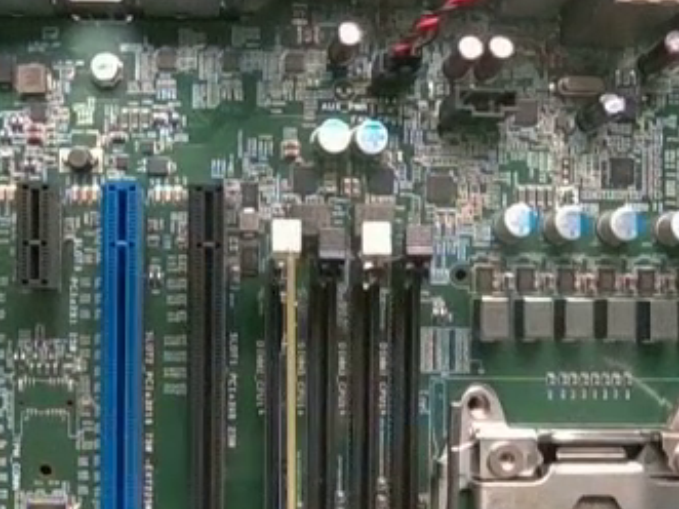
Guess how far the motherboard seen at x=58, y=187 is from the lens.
7.5 in
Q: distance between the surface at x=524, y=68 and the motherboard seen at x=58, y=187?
4.7 in
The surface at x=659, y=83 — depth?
8.6 in
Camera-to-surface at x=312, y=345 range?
7.8 in
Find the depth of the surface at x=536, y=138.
8.4 in
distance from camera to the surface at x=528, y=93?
8.4 in
